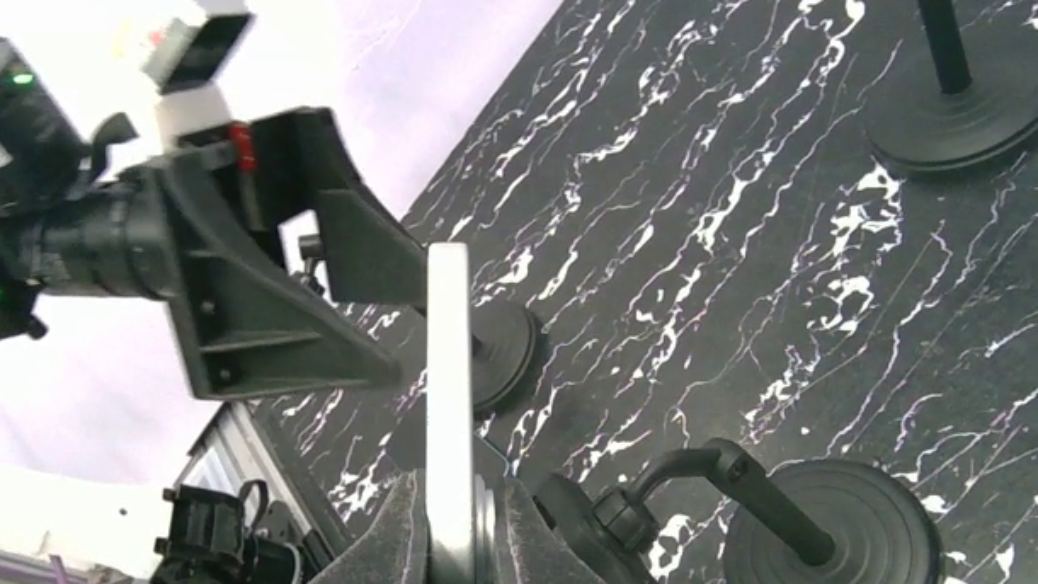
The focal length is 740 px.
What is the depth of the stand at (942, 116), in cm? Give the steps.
Real size ≈ 10.0 cm
Edge pixels: (906, 174), (992, 39)
Apparent size = sqrt((992 - 906)^2 + (174 - 39)^2) = 160 px
Distance = focal length * real size / apparent size = 740 * 10.0 / 160 = 46.2 cm
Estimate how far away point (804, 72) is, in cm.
57.6
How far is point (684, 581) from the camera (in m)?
0.459
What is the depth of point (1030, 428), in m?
0.375
